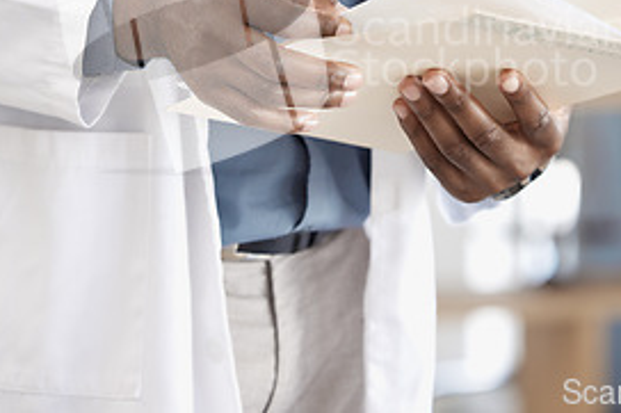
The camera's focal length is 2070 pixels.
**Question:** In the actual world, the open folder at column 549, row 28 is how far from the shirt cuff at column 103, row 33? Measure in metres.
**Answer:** 0.30

